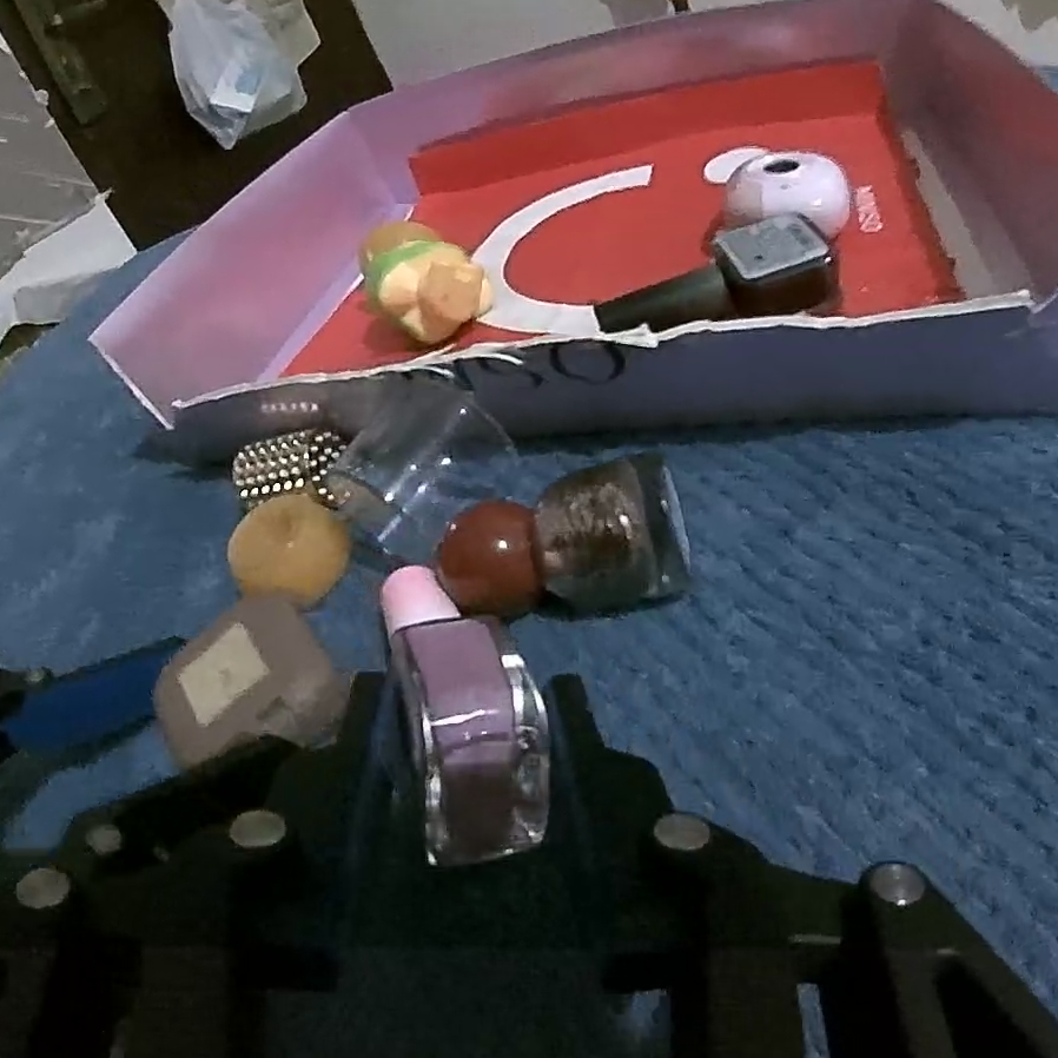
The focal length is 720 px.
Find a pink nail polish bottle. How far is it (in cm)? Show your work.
Pixel: (465, 686)
Opposite edges: (405, 721), (541, 696)
Span in pixels = sqrt((541 - 405)^2 + (721 - 696)^2) = 138 px
Physical span: about 2.2 cm
Depth = focal length * physical span / span in pixels = 720 * 2.2 / 138 = 11.5 cm
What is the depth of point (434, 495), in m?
0.179
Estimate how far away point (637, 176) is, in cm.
30.8
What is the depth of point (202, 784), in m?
0.132
